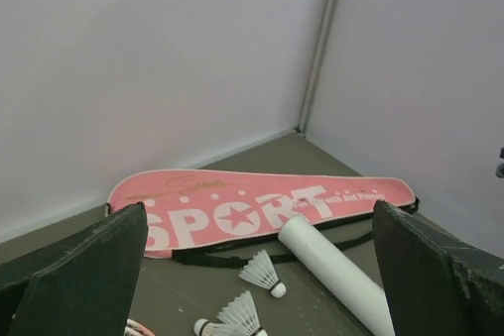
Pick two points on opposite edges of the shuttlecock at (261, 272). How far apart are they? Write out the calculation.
Physical size ~ 8.3 cm
Edge pixels: (249, 260), (284, 295)
Size in pixels = sqrt((284 - 249)**2 + (295 - 260)**2) = 49 px
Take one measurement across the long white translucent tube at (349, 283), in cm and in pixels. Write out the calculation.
Physical size ~ 6.3 cm
Edge pixels: (336, 297), (362, 271)
Size in pixels = sqrt((362 - 336)**2 + (297 - 271)**2) = 37 px
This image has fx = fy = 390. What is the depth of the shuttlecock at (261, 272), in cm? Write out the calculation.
Distance from the camera = focal length * physical size / size in pixels = 390 * 8.3 / 49 = 66.1 cm
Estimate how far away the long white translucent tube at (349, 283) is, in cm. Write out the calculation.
Distance from the camera = focal length * physical size / size in pixels = 390 * 6.3 / 37 = 66.4 cm
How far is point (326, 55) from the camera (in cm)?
105.3
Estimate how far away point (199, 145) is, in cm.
95.8
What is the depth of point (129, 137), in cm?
80.6
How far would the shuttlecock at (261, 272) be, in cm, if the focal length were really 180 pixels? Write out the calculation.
Distance from the camera = focal length * physical size / size in pixels = 180 * 8.3 / 49 = 30.5 cm
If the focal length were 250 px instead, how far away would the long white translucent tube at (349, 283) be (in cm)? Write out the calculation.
Distance from the camera = focal length * physical size / size in pixels = 250 * 6.3 / 37 = 42.6 cm
